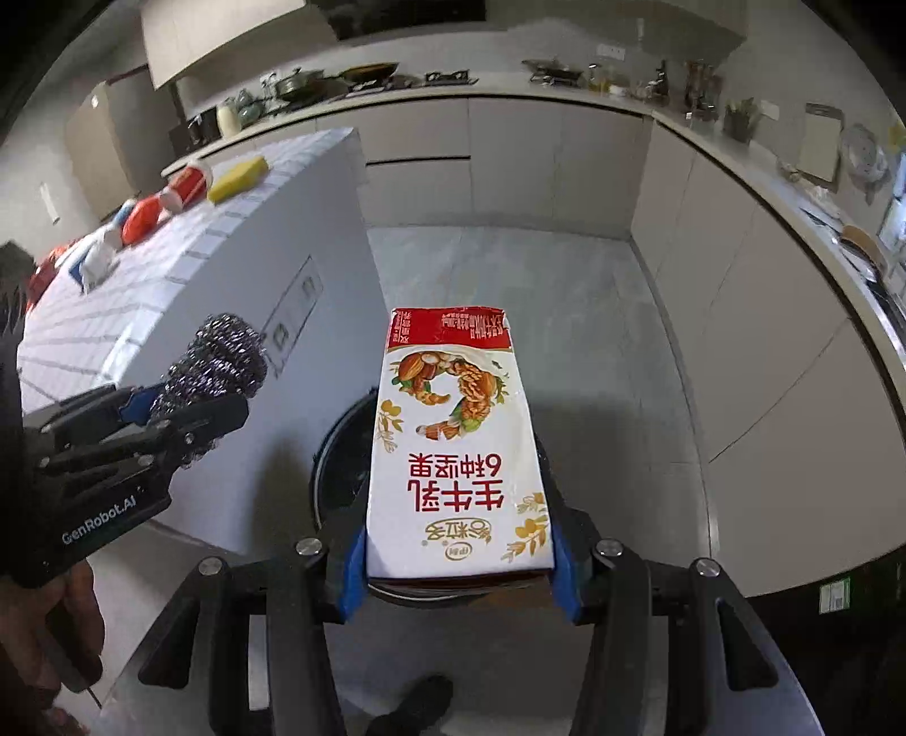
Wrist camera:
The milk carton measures 4.9 cm across.
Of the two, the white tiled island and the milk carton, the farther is the white tiled island.
